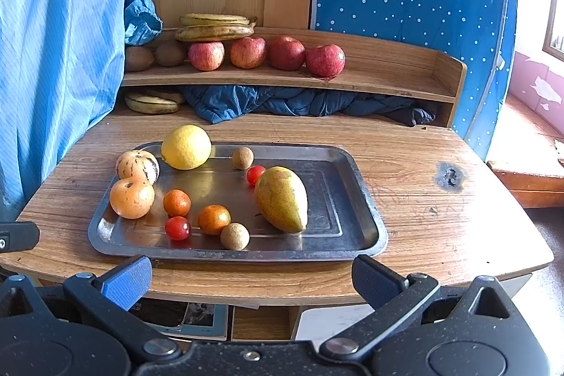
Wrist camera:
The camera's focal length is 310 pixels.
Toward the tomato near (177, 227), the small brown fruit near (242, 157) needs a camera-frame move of 58 millimetres to the left, 72 millimetres down and 98 millimetres back.
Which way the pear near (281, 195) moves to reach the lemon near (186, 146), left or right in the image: left.
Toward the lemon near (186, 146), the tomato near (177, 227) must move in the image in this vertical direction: up.
